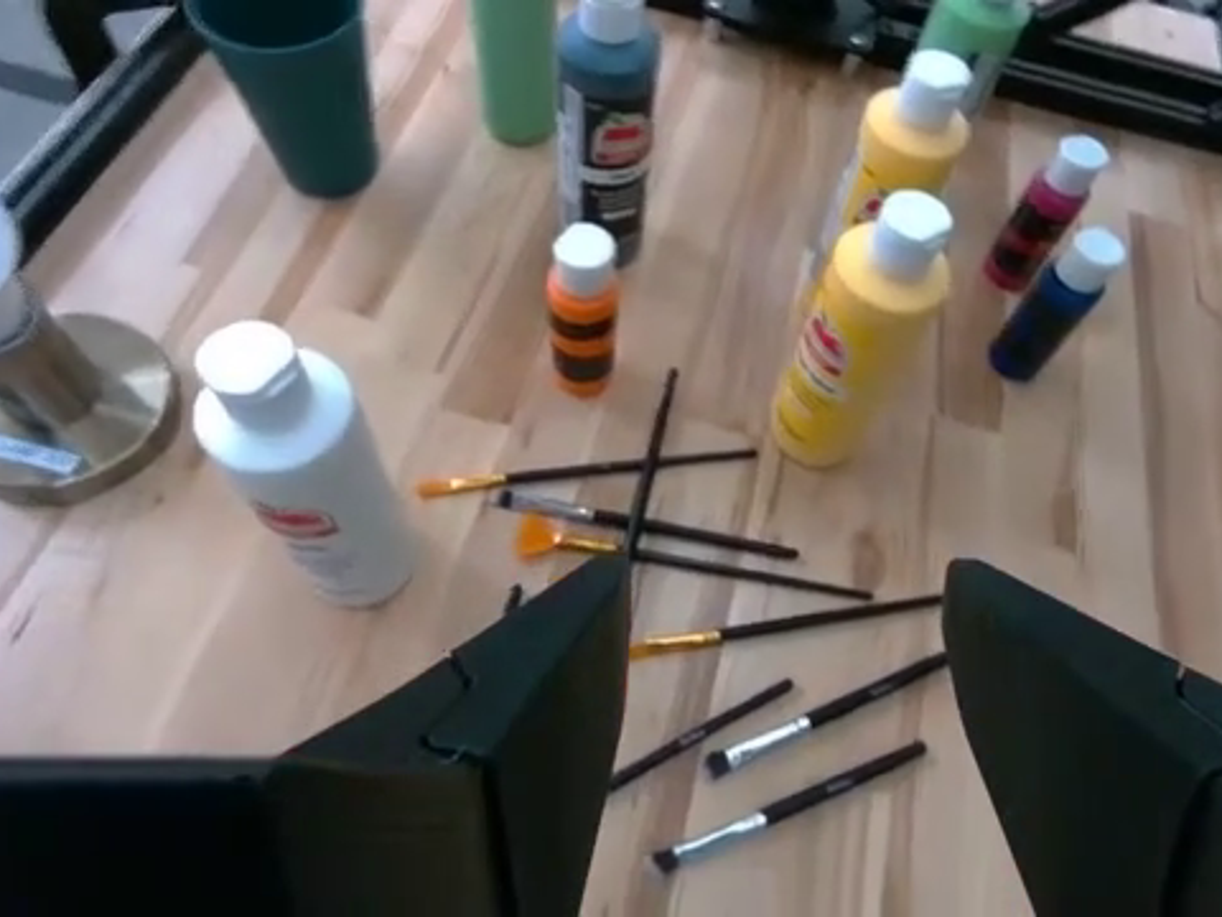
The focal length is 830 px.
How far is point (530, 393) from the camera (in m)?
0.445
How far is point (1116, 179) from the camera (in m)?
0.601
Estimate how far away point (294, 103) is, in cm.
42.4
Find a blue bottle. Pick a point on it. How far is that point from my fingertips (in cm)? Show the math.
Where the fingertips would meet: at (792, 609), depth ≈ 11.0 cm
Blue bottle: at (1070, 289), depth ≈ 43.1 cm
Ahead = object depth − fingertip depth = 43.1 − 11.0 = 32.1 cm
Right of the fingertips ≈ 17.6 cm
Down from the fingertips ≈ -11.2 cm
Total distance = √(ahead² + right² + down²) = √(32.1² + 17.6² + (-11.2)²) = 38.3 cm
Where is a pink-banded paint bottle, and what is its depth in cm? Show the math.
Position in the image: (1057, 189)
Opposite edges: (993, 284), (1094, 140)
Apparent size = √((1094 − 993)² + (284 − 140)²) = 176 px
Physical size ≈ 10.1 cm
Depth = focal length × physical size ÷ apparent size = 830 × 10.1 ÷ 176 = 47.6 cm
